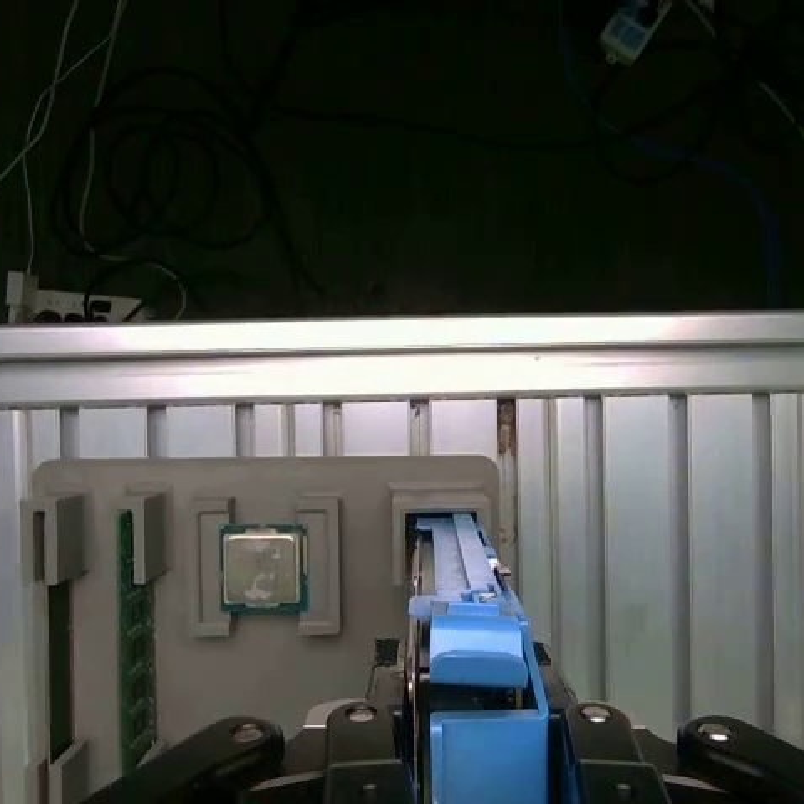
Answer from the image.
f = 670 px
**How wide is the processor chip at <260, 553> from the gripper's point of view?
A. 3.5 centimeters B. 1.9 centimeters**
A.

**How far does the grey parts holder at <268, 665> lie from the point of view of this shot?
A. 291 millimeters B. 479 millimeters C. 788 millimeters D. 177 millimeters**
A.

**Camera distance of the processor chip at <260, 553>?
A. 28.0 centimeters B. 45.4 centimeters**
A.

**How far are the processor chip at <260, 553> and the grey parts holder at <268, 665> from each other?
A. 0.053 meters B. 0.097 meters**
A.

